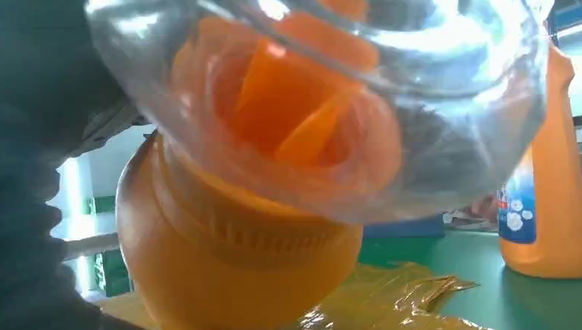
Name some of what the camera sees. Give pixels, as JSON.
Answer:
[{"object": "sheet", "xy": [387, 309]}]

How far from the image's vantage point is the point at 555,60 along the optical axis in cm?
29.5

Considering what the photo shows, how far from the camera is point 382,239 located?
0.47 m

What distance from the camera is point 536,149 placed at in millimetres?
295

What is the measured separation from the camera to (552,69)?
0.29m
